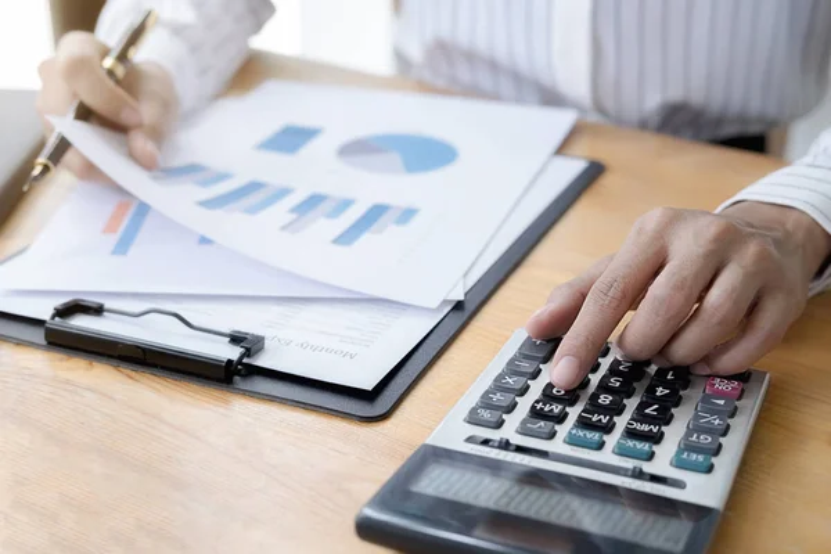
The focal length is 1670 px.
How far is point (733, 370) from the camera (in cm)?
84.4
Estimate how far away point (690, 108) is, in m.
1.304
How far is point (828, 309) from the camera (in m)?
0.944
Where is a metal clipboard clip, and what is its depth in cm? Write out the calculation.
Position in the image: (150, 349)
Opposite edges: (47, 324), (258, 352)
Apparent span = sqrt((258 - 47)^2 + (352 - 324)^2) = 213 px
Real span: about 11.3 cm
Distance from the camera = focal length * real span / apparent span = 1670 * 11.3 / 213 = 88.6 cm
